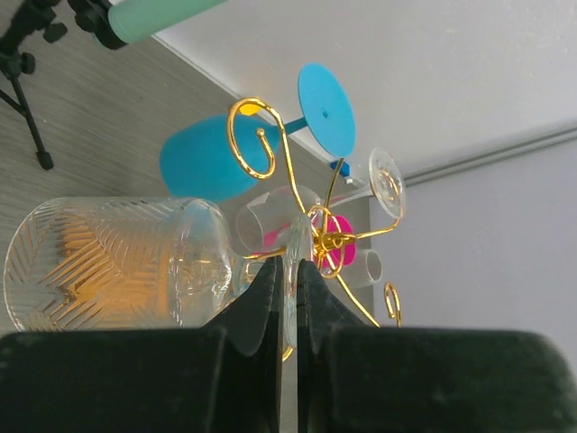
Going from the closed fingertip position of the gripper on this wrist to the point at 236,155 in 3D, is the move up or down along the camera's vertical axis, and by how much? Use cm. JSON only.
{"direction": "up", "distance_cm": 5.5}

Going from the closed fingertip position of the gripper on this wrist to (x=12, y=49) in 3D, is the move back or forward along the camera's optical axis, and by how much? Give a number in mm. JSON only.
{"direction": "forward", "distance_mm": 228}

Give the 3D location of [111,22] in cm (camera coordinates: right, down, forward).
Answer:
(-15.0, -16.5, 33.0)

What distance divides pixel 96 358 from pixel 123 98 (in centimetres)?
60.7

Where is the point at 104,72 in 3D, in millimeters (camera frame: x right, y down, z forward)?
(-260, -203, 551)

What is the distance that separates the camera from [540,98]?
78.4cm

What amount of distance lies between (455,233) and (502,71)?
398mm

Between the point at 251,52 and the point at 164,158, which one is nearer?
the point at 164,158

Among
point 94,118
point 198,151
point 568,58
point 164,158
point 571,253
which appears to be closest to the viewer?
point 198,151

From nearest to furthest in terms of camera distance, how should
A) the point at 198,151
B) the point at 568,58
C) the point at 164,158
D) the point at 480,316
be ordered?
the point at 198,151 < the point at 164,158 < the point at 568,58 < the point at 480,316

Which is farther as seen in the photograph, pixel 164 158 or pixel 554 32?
pixel 554 32

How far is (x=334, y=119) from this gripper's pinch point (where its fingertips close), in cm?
18.6

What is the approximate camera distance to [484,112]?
827 mm

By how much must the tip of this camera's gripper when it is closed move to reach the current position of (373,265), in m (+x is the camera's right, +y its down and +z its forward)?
(0.149, 0.067, 0.526)

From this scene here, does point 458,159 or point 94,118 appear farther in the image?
point 458,159

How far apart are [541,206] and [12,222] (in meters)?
0.974

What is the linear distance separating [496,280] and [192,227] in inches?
34.97

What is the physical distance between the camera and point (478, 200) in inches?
37.61

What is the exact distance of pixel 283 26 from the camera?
0.638 metres

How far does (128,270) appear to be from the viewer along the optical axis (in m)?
0.148

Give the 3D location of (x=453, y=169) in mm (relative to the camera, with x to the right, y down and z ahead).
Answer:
(429, -123, 1006)

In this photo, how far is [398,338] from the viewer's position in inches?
1.33

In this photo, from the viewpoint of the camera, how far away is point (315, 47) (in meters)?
0.678

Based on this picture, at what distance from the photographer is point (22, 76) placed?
18.25 inches

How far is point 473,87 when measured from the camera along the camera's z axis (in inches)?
29.77

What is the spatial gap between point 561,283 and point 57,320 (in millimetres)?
924

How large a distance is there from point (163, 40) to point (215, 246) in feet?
2.007
